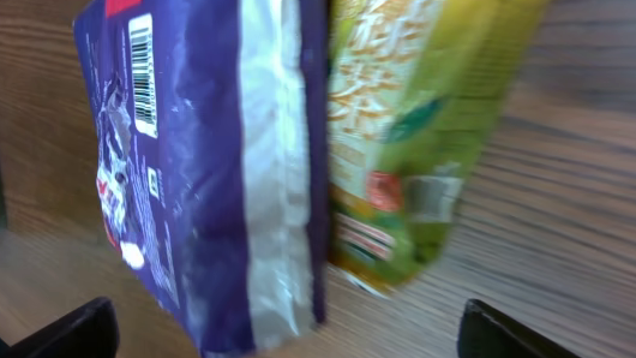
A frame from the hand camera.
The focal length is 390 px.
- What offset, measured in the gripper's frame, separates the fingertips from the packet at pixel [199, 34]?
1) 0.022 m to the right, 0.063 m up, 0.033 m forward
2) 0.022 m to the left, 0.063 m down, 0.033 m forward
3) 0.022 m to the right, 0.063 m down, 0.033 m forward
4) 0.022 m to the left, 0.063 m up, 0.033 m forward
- 4
